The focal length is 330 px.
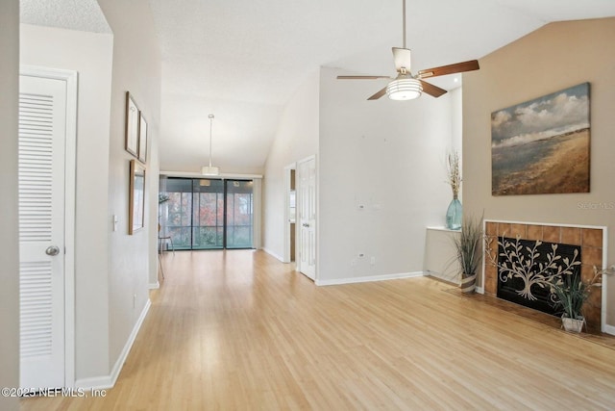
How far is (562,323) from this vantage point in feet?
11.5

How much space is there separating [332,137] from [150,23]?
9.73 ft

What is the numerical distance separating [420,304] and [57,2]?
4.53m

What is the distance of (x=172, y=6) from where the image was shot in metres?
3.71

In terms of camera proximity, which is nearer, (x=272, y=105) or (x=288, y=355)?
(x=288, y=355)

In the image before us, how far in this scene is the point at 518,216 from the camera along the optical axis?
4.30 m

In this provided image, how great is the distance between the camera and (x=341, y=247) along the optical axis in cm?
552

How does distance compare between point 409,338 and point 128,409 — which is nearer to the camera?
point 128,409

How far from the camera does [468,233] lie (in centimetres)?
502

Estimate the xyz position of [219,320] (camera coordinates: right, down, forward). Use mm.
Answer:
(-997, 1296, 3723)

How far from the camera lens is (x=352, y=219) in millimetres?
5590

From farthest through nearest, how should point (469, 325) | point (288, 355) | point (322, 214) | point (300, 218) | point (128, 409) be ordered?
point (300, 218), point (322, 214), point (469, 325), point (288, 355), point (128, 409)

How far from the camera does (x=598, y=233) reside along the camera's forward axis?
3.42 m

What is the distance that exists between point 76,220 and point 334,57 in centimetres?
417

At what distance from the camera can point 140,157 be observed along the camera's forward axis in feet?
11.2

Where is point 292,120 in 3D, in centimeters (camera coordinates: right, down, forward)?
(-31, -178, 692)

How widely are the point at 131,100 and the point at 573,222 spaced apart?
15.4 feet

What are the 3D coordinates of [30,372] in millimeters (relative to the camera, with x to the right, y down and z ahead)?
(-1862, 1123, 2205)

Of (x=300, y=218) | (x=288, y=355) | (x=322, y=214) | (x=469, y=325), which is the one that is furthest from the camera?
(x=300, y=218)

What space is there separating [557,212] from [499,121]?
1.44m

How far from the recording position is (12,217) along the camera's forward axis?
3.87ft

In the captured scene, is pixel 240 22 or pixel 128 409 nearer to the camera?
pixel 128 409

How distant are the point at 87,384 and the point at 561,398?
10.6 feet
